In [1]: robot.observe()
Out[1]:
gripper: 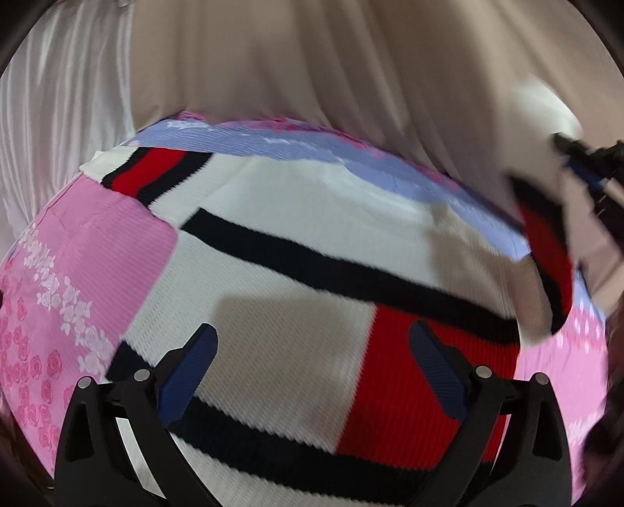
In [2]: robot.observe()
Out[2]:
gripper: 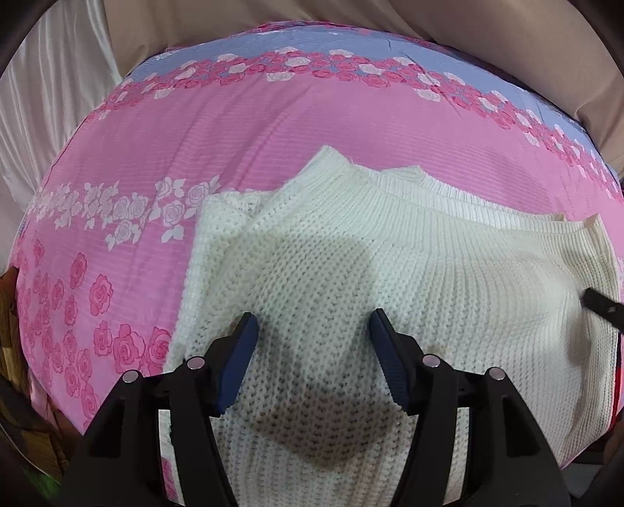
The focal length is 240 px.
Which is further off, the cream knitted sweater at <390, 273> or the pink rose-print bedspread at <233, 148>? pink rose-print bedspread
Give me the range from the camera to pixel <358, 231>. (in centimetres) 13.4
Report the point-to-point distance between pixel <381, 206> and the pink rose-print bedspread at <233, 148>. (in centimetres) 13.6
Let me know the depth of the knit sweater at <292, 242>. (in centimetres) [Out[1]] 27.0
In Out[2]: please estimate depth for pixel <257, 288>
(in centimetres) 11.8
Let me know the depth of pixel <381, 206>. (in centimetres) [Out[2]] 14.5
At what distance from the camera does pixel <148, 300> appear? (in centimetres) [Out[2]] 14.0
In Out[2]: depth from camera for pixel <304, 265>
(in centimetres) 12.3
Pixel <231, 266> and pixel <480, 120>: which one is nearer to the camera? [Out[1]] pixel <231, 266>
